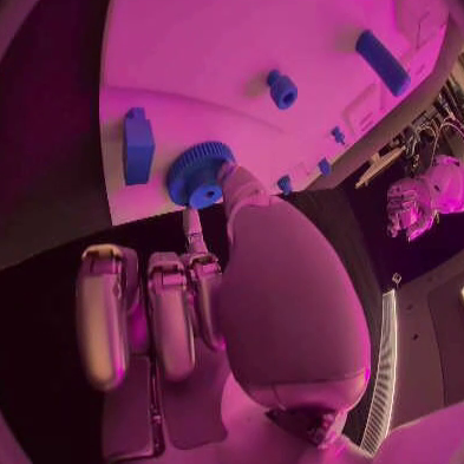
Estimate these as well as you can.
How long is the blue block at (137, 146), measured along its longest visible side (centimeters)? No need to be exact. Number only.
3
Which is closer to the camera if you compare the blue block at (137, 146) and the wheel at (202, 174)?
blue block
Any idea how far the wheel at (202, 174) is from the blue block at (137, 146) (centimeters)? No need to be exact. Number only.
6
